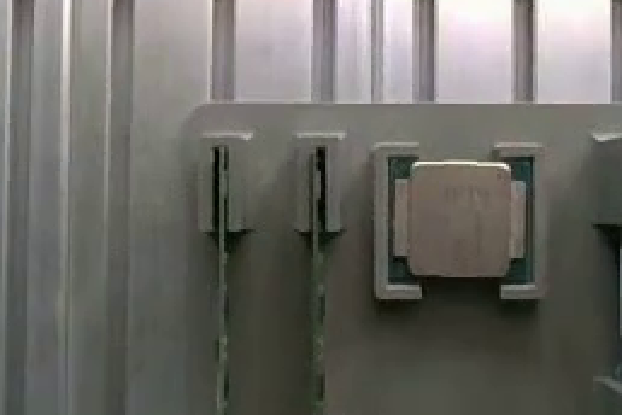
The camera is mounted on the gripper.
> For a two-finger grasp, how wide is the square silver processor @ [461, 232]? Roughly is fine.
2 inches
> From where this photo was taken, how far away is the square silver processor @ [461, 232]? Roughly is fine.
14 inches
